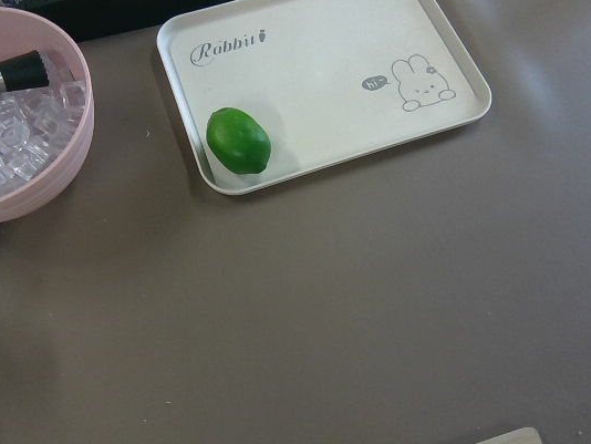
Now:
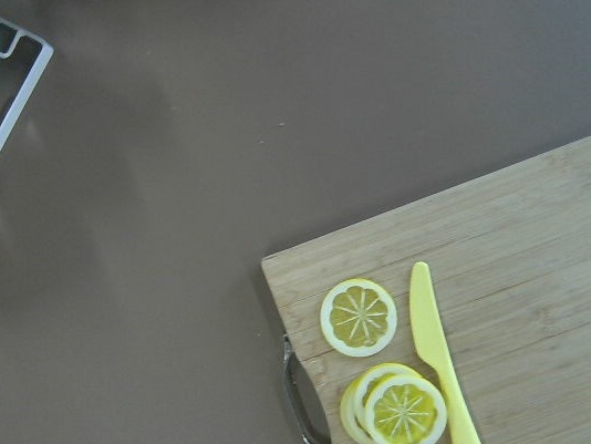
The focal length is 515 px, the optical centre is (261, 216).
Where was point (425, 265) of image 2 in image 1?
out of view
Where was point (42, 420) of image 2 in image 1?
out of view
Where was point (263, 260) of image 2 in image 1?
out of view
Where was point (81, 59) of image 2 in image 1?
out of view
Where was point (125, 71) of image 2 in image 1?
[23, 331]
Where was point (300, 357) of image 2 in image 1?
out of view
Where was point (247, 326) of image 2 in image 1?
out of view
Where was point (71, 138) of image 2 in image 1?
out of view
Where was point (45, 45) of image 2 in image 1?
out of view
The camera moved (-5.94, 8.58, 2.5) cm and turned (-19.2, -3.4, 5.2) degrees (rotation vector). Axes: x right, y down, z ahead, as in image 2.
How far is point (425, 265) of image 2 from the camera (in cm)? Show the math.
Same point in image 1: out of view, so can't triangulate
Depth: about 39.4 cm
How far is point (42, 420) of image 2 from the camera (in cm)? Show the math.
Same point in image 1: out of view, so can't triangulate
Depth: about 42.3 cm
